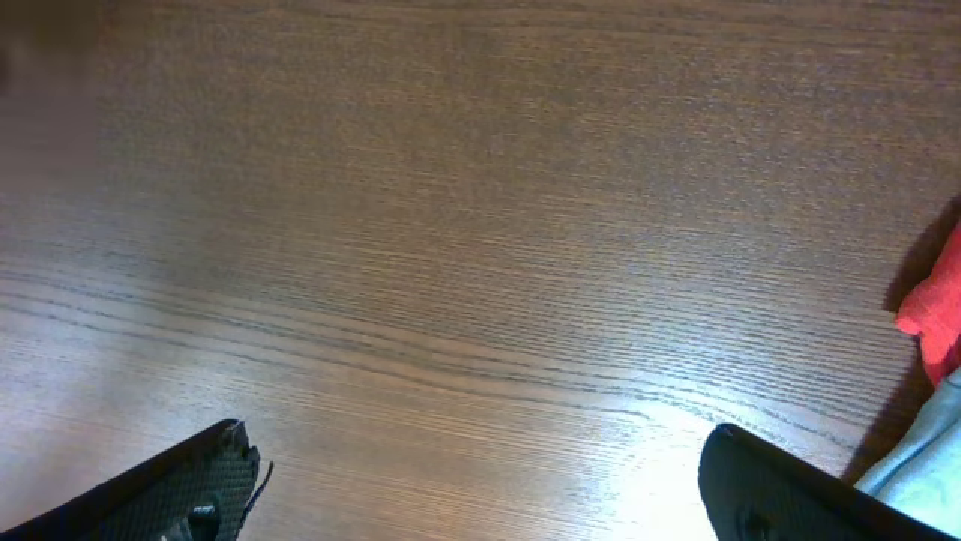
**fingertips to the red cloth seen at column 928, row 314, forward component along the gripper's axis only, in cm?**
9.7

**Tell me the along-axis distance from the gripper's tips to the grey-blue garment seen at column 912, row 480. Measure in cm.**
8.4

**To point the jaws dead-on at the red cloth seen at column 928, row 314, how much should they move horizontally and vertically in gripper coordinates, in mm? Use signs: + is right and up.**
180, -25

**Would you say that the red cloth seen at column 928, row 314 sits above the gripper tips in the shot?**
yes

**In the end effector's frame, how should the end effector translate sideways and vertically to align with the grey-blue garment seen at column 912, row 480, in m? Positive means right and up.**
0.190, -0.101

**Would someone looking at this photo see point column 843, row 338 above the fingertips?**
yes

